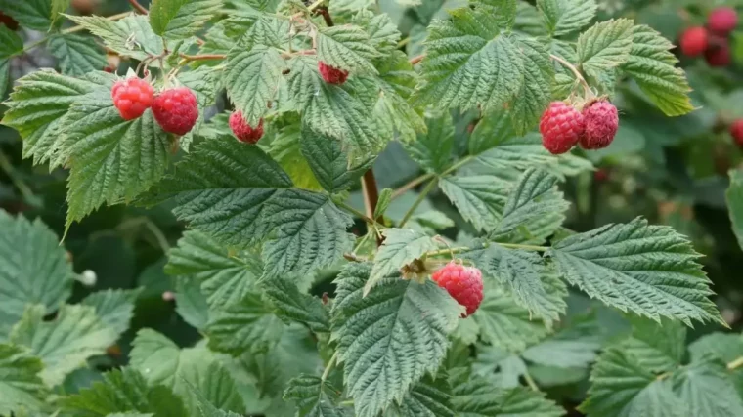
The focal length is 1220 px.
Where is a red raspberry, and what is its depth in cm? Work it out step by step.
Pixel: (461, 284)
Edges: (444, 266), (479, 306)
Apparent span = √((479 - 444)² + (306 - 266)²) = 53 px
Actual span ≈ 2.0 cm
Depth = focal length × actual span / apparent span = 1220 × 2.0 / 53 = 46.0 cm
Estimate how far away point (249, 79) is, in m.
0.433
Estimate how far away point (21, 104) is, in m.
0.449
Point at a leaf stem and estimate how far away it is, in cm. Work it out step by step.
Pixel: (418, 201)
Edges: (399, 226), (436, 178)
Apparent span = √((436 - 399)² + (226 - 178)²) = 61 px
Actual span ≈ 2.7 cm
Depth = focal length × actual span / apparent span = 1220 × 2.7 / 61 = 54.0 cm
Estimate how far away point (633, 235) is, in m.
0.475
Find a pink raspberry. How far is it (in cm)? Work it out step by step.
Pixel: (560, 127)
Edges: (555, 154), (565, 104)
Apparent span = √((565 - 555)² + (154 - 104)²) = 51 px
Actual span ≈ 2.0 cm
Depth = focal length × actual span / apparent span = 1220 × 2.0 / 51 = 47.8 cm
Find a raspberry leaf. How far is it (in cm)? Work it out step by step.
Pixel: (637, 271)
Edges: (555, 245), (710, 294)
Apparent span = √((710 - 555)² + (294 - 245)²) = 163 px
Actual span ≈ 6.2 cm
Depth = focal length × actual span / apparent span = 1220 × 6.2 / 163 = 46.4 cm
